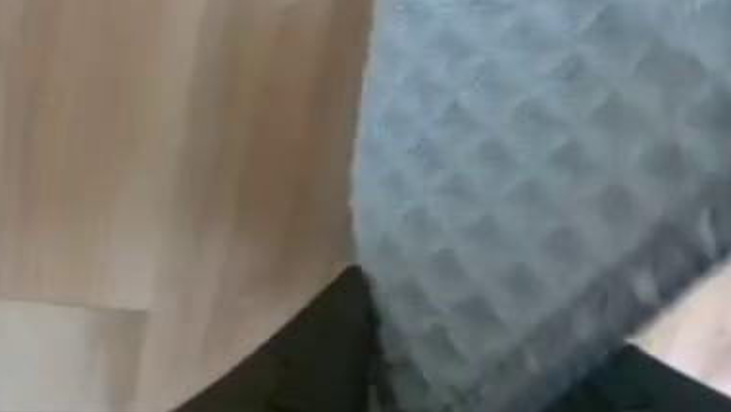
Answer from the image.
> Kindly provide the distance between the spot at (201, 353) and the spot at (526, 328).
A: 0.306 metres
B: 0.145 metres
C: 0.069 metres
D: 0.033 metres
C
> Estimate how far the spot at (293, 180) lies from the spot at (685, 386) in the physical scene.
A: 0.403 metres
B: 0.222 metres
C: 0.122 metres
D: 0.067 metres
D
> Determine whether the spot at (428, 368) or the spot at (201, 353) is closer to the camera.
A: the spot at (428, 368)
B: the spot at (201, 353)
A
> 0.3 metres — is the spot at (293, 180) closer than that to the camera?
A: Yes
B: No
A
